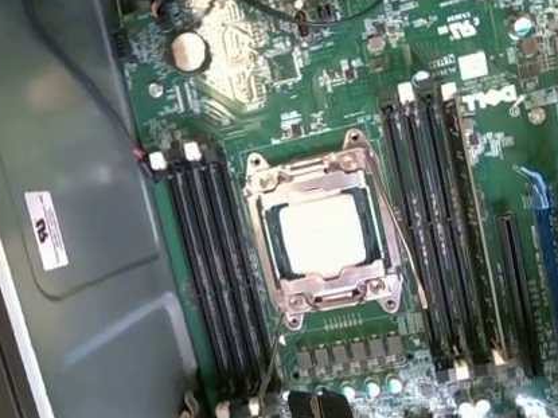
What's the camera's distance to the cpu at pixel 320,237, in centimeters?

28.9 cm

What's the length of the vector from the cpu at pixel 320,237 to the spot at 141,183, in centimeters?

10.5 cm

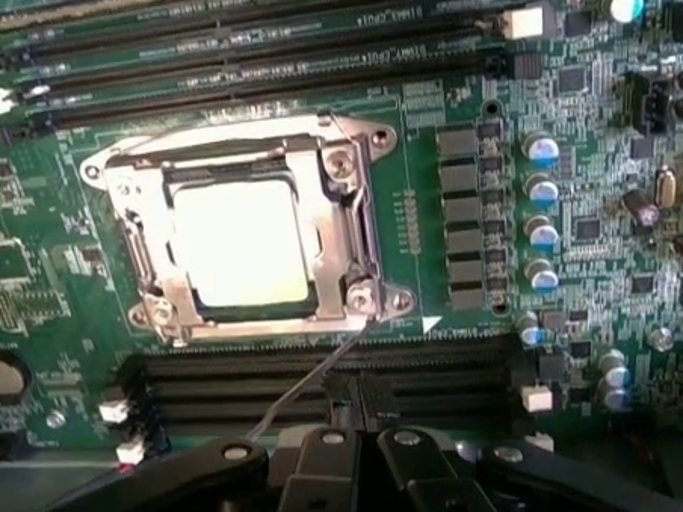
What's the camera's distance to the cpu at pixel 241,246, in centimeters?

18.9 cm

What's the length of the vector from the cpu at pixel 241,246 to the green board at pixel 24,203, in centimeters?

7.9 cm

